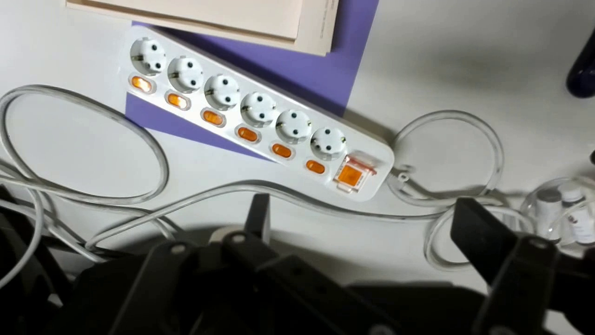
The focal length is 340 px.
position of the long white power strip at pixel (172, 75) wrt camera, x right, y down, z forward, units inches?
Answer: (-5.5, -4.1, 14.8)
